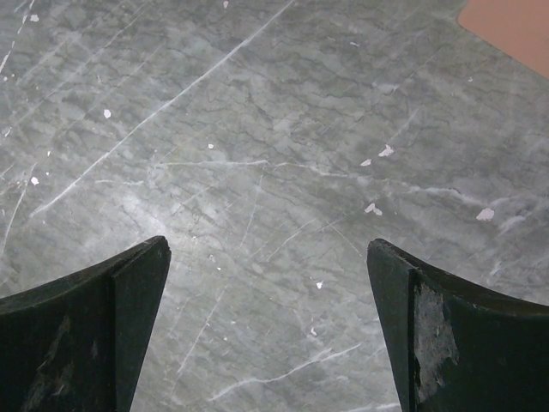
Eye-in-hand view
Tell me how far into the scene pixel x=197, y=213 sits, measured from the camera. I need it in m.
It's 0.267 meters away.
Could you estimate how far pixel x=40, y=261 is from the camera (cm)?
It's 30.2 centimeters away.
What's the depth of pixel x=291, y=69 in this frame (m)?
0.247 meters or so.
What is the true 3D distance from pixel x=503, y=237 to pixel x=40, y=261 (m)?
Roughly 0.375 meters.
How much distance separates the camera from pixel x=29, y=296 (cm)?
7.9 centimeters or so.
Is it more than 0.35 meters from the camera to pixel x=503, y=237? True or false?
false
